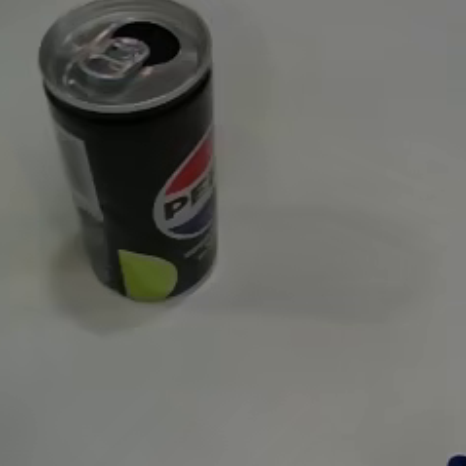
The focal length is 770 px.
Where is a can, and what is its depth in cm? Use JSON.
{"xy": [131, 102], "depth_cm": 21.7}
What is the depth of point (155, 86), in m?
0.221
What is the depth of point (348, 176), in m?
0.328
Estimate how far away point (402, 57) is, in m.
0.367
